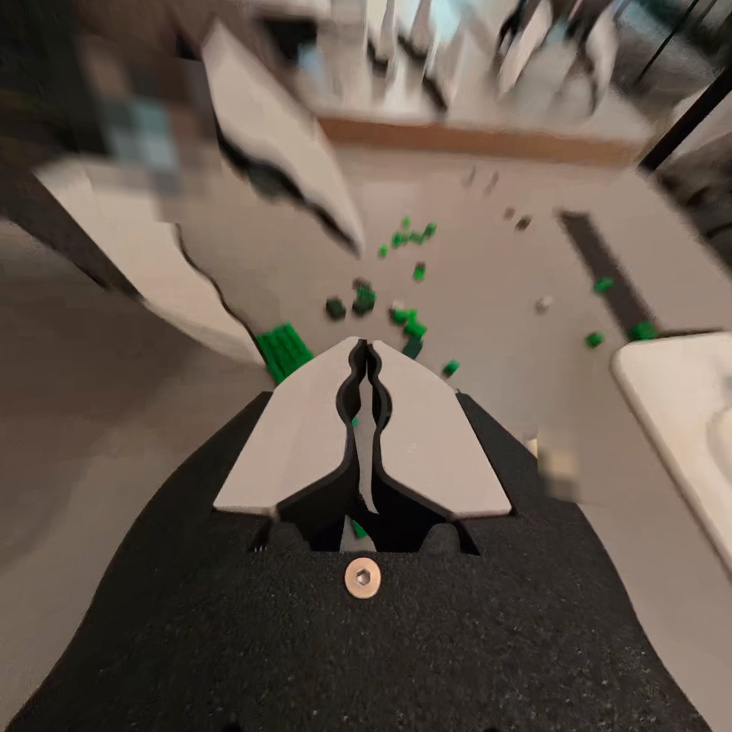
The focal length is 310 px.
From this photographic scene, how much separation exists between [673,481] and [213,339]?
0.328 metres

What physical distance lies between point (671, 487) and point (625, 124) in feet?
1.595

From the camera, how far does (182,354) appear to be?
21.8cm

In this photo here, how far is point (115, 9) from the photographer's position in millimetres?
93

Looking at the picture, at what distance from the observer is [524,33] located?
37.0 centimetres

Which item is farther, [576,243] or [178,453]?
[576,243]

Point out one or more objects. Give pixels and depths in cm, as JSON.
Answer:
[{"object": "plate", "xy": [283, 348], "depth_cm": 22.8}]

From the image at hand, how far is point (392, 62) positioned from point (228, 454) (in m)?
0.502

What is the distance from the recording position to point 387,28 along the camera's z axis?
0.373 meters

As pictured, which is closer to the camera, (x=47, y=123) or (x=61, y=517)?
(x=47, y=123)

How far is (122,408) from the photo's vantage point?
0.197m

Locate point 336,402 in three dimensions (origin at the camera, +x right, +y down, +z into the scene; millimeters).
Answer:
(-9, 11, 91)

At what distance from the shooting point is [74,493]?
0.173m

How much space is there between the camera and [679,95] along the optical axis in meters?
2.482

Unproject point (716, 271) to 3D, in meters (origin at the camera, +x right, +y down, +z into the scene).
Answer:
(0.406, -0.110, 0.356)

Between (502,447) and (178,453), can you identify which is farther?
(178,453)

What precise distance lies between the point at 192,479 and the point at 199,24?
150mm

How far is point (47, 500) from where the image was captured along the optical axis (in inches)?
6.68
